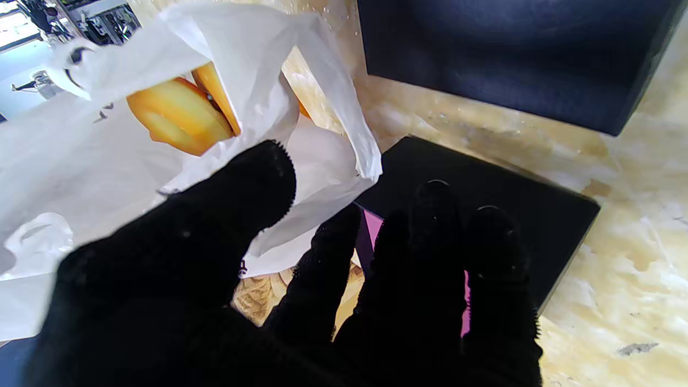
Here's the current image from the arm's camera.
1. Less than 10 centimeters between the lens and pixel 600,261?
No
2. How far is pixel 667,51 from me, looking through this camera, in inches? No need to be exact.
Approximately 4 inches.
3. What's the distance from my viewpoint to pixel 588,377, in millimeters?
I'd estimate 250 millimeters.
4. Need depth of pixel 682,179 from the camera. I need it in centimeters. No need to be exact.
13 centimeters.
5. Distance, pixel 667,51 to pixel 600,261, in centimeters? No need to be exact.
About 12 centimeters.
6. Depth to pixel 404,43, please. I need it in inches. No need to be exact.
6 inches from the camera.
